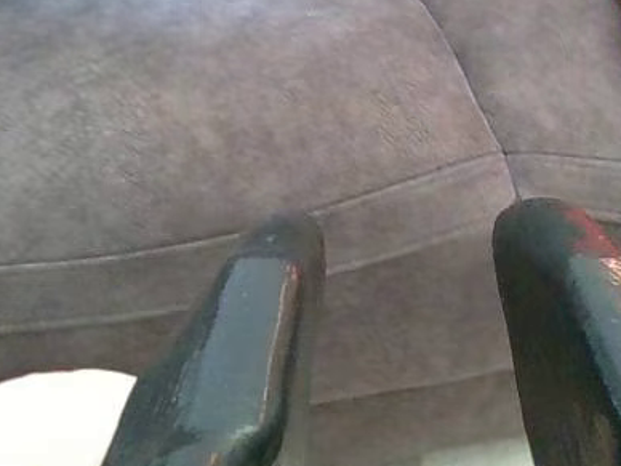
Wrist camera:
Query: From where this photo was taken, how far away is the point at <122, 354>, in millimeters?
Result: 401 mm
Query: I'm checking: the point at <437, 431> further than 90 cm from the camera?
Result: nope
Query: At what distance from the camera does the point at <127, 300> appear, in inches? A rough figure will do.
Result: 15 in
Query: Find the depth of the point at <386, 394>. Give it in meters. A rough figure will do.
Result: 0.48 m
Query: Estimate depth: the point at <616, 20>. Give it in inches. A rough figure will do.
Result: 18 in
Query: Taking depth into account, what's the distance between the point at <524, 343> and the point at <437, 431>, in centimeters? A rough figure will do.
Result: 50 cm
